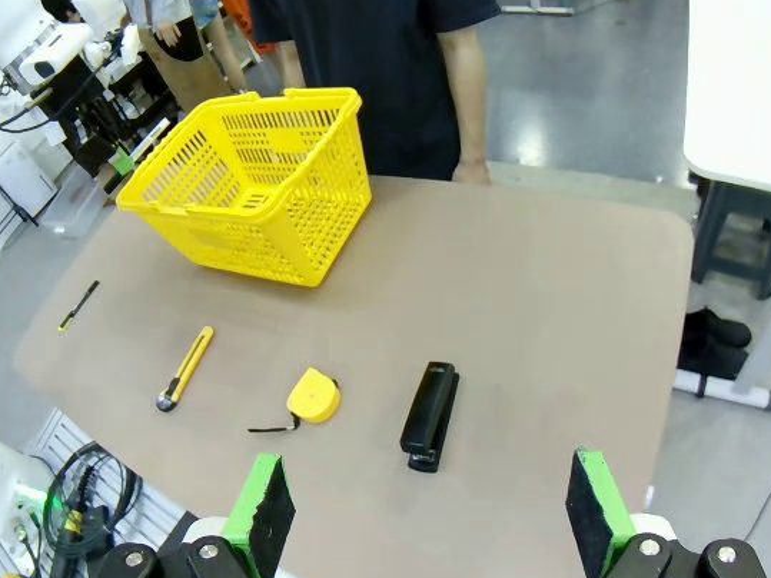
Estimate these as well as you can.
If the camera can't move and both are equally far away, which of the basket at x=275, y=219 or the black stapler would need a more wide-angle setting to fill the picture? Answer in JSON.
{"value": "the basket"}
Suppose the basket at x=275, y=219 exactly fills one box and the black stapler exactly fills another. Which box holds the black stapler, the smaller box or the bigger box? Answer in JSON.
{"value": "the smaller box"}
